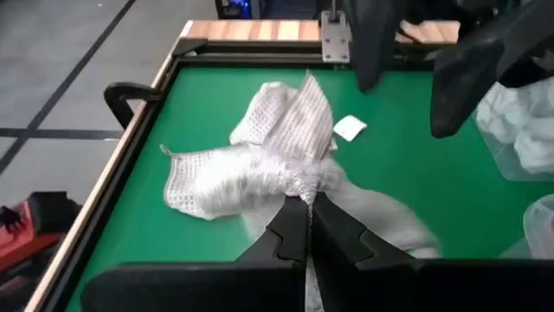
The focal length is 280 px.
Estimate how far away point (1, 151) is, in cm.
160.5
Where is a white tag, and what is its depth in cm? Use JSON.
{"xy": [349, 126], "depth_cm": 44.2}
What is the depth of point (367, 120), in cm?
45.5
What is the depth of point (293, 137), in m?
0.394
